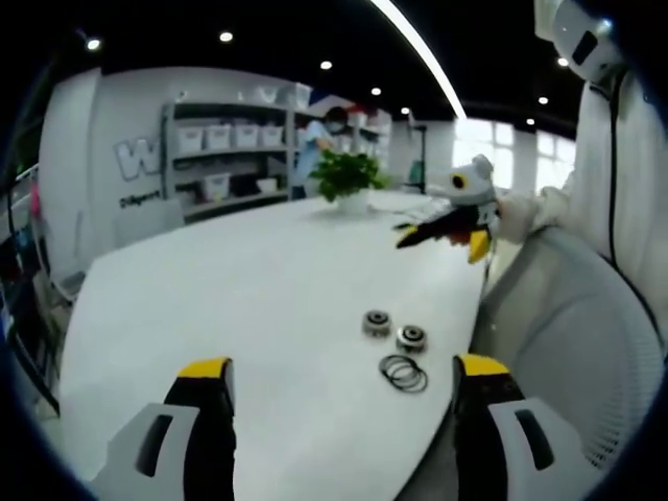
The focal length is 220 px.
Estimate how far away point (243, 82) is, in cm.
216.1
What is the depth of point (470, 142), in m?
3.798
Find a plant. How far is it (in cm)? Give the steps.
Location: (344, 174)
Endpoints: (317, 179), (377, 163)
Apparent size = √((377 - 317)² + (179 - 163)²) = 62 px
True size ≈ 27.3 cm
Depth = focal length × true size / apparent size = 220 × 27.3 / 62 = 96.9 cm
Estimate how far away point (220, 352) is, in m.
0.250
